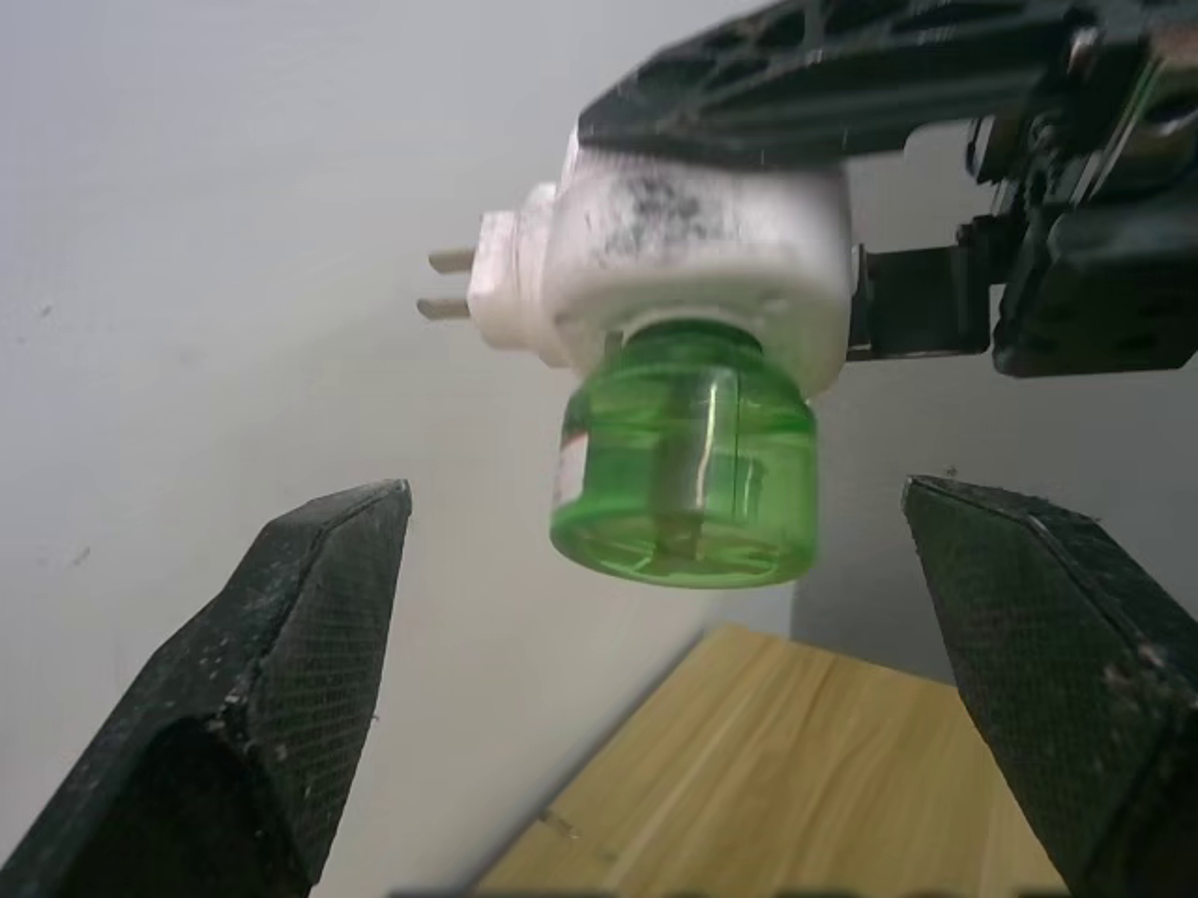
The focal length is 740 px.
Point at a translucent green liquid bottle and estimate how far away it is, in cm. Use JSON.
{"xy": [687, 434], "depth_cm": 10.0}
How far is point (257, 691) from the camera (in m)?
0.060
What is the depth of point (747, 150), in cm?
9.8
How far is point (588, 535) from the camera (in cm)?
10.7
